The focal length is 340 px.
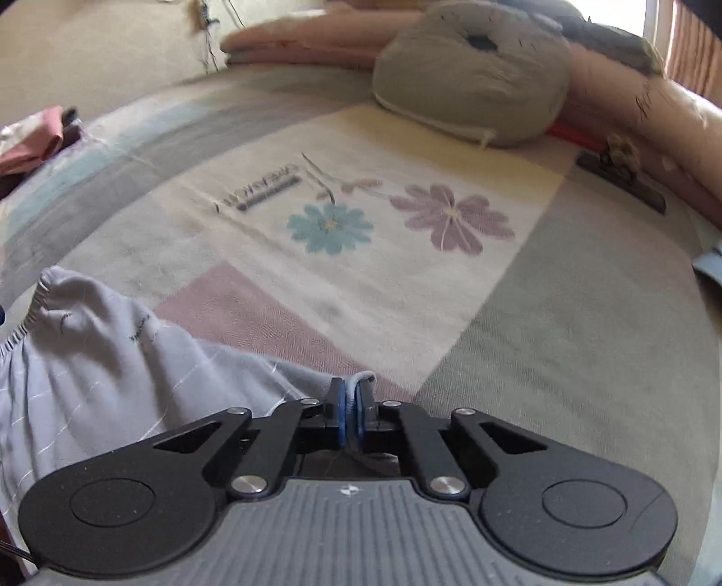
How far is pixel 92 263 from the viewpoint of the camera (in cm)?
24.3

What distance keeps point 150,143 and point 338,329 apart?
49.7 cm

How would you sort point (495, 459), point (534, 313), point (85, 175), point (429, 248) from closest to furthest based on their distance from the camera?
point (495, 459), point (534, 313), point (429, 248), point (85, 175)

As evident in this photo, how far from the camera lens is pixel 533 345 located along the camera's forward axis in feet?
0.613

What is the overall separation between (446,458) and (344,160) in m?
0.340

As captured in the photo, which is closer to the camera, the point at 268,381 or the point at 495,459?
the point at 495,459

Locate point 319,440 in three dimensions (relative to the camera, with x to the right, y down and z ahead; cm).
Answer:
(-1.0, 4.0, 9.6)

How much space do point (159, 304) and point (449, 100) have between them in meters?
0.428

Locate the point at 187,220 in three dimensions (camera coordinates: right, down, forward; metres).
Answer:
(-0.150, -0.082, 0.275)

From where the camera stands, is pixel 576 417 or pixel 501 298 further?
pixel 501 298

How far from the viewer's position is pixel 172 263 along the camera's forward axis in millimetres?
239

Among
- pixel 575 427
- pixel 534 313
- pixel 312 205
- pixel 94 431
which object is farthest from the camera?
pixel 312 205

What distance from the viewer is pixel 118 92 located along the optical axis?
1.062 metres

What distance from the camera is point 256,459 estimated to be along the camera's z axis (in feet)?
0.212

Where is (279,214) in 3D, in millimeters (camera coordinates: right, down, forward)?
(-62, -82, 279)

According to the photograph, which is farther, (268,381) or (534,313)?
(534,313)

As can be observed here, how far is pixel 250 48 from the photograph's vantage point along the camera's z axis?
2.882 ft

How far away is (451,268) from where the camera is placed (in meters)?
0.233

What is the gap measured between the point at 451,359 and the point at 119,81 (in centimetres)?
183.0

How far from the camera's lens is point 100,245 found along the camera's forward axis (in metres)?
0.258

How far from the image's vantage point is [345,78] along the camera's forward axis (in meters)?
0.633

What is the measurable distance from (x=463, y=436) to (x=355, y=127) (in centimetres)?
43.7

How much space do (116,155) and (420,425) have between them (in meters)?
0.622
